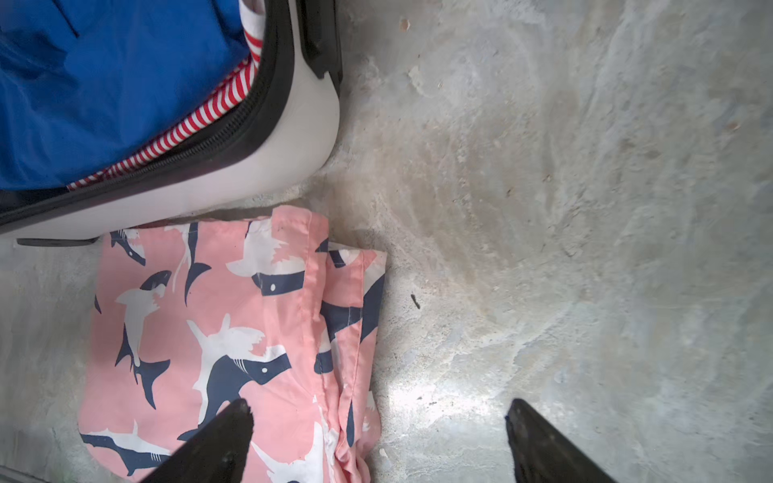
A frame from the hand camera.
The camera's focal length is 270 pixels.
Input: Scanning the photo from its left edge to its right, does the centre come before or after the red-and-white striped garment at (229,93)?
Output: After.
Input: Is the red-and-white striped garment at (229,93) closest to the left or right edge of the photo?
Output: Left.
